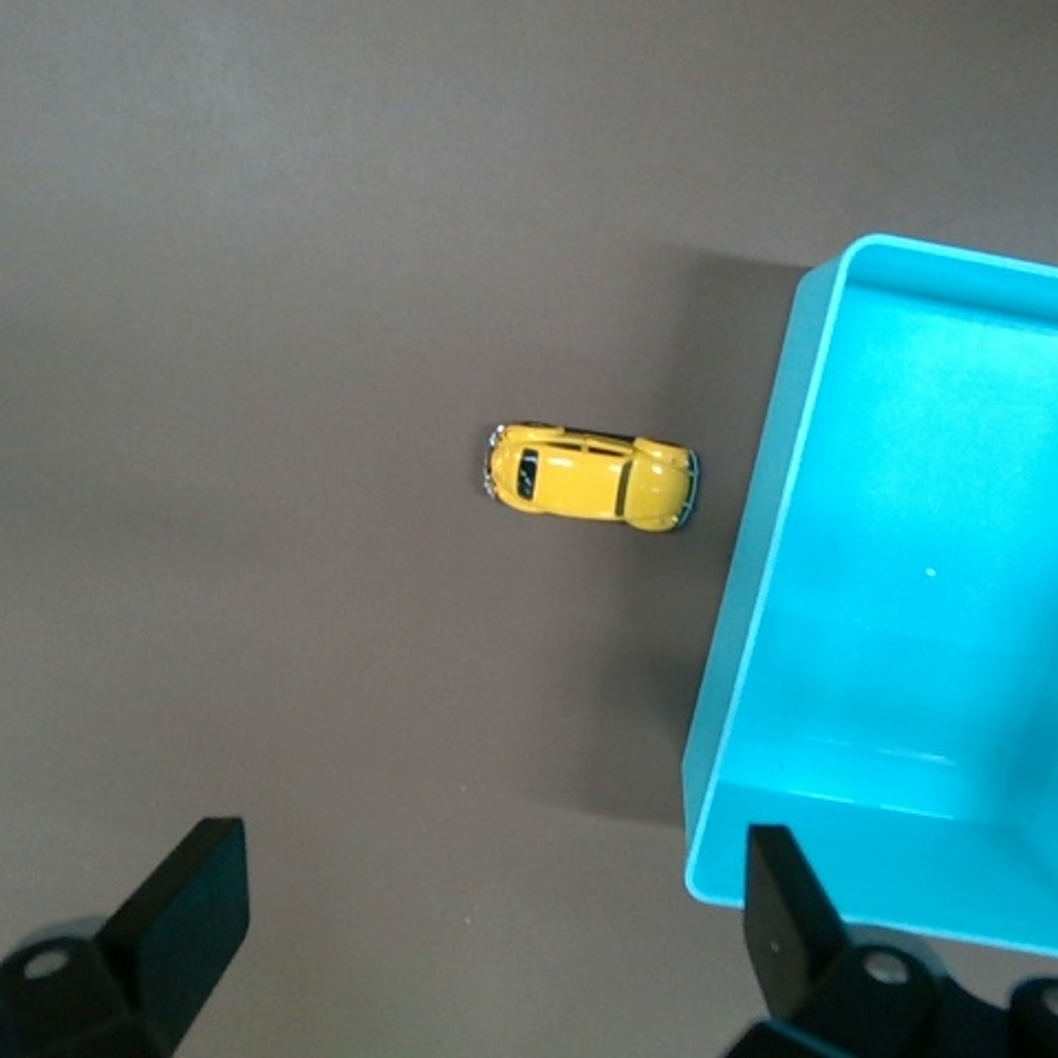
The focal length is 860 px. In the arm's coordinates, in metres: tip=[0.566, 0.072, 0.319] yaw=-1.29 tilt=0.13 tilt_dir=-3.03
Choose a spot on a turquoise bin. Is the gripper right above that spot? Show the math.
Turquoise bin: pixel (984, 673)
Going straight down, the gripper lands at: (545, 518)
Offset right in the image ≈ 0.250 m
Offset up in the image ≈ -0.099 m
Image right, in the arm's axes = (cos(yaw), sin(yaw)) = (cos(-1.29), sin(-1.29)) = (0.277, -0.961)
Image up, in the arm's axes = (-sin(yaw), cos(yaw)) = (0.961, 0.277)
Move = offset right × image right + offset up × image up = 0.250 × (0.277, -0.961) + (-0.099) × (0.961, 0.277) = (-0.026, -0.268) m
New position = tip + move = (0.566, 0.072) + (-0.026, -0.268) = (0.540, -0.196) m
Distance to move = √((-0.026)² + (-0.268)²) = 0.269 m
Lined up (within 0.02 m)? 0.269 ≥ 0.02, so no
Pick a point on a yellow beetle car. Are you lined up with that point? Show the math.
Yellow beetle car: pixel (543, 468)
Going straight down, the gripper lands at: (545, 518)
Offset right in the image ≈ 0.000 m
Offset up in the image ≈ 0.027 m
Image right, in the arm's axes = (cos(yaw), sin(yaw)) = (cos(-1.29), sin(-1.29)) = (0.277, -0.961)
Image up, in the arm's axes = (-sin(yaw), cos(yaw)) = (0.961, 0.277)
Move = offset right × image right + offset up × image up = 0.000 × (0.277, -0.961) + 0.027 × (0.961, 0.277) = (0.026, 0.007) m
New position = tip + move = (0.566, 0.072) + (0.026, 0.007) = (0.592, 0.079) m
Distance to move = √(0.026² + 0.007²) = 0.027 m
Lined up (within 0.02 m)? 0.027 ≥ 0.02, so no
